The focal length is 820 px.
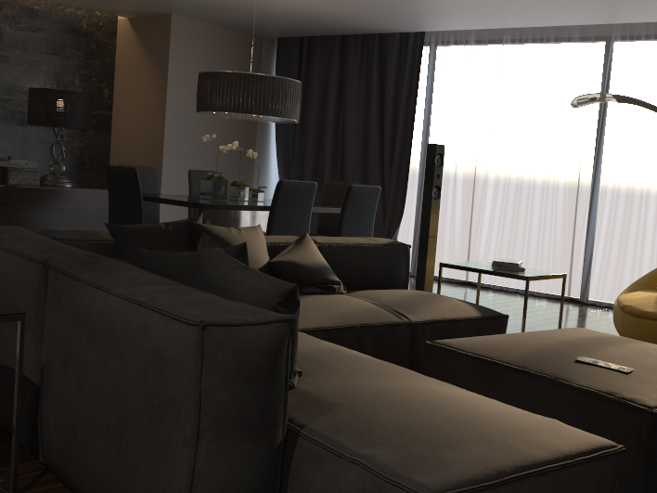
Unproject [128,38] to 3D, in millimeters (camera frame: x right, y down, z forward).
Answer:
(-2127, -2221, 8823)

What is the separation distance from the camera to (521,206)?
791 cm

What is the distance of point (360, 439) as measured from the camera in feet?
6.56

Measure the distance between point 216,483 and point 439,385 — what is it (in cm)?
86

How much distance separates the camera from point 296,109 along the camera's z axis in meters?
6.30

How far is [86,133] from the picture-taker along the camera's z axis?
8.85 m

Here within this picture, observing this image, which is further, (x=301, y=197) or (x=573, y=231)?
(x=573, y=231)

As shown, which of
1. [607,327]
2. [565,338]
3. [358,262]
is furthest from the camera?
[607,327]

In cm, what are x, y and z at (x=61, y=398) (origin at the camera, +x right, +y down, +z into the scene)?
(-77, 44, 243)

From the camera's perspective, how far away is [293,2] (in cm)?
719

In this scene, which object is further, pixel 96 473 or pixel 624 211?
pixel 624 211

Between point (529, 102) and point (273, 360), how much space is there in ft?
21.1

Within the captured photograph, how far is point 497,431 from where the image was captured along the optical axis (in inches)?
82.2

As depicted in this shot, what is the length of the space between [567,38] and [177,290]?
629 cm

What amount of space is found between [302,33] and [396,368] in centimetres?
667

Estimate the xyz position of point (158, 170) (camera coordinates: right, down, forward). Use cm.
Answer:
(-174, -78, 849)

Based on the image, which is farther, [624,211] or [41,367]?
[624,211]

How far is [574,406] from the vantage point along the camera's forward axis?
2.74 meters

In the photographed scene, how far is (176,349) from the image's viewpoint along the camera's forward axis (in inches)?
76.8

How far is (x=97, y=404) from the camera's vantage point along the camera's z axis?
222cm

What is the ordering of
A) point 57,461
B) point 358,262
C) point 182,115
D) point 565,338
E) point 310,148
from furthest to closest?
point 310,148 → point 182,115 → point 358,262 → point 565,338 → point 57,461

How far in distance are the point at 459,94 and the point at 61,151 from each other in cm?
406

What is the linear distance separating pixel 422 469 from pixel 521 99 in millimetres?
6547
